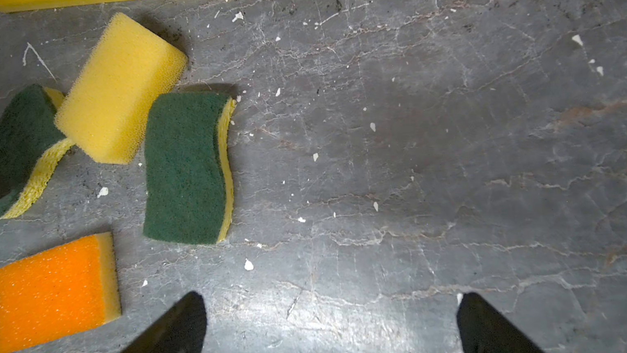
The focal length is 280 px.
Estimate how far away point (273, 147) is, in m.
0.229
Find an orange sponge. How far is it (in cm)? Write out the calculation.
Location: (55, 297)
Opposite edges: (39, 253), (64, 336)
Span in the image = sqrt((64 - 39)^2 + (336 - 253)^2) = 87 px
Actual span: about 6.9 cm
Distance = focal length * actual span / span in the image = 280 * 6.9 / 87 = 22.2 cm
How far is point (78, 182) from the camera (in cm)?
26.4
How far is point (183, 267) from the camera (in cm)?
23.3
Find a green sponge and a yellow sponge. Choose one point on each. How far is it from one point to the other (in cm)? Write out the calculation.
Green sponge: at (189, 176), depth: about 21.4 cm
Yellow sponge: at (134, 66), depth: about 23.7 cm
Gap across the image: about 10.4 cm
Depth gap = 23.7 - 21.4 = 2.3 cm
Distance = sqrt(gap across the image^2 + depth gap^2) = sqrt(10.4^2 + 2.3^2) = 10.7 cm
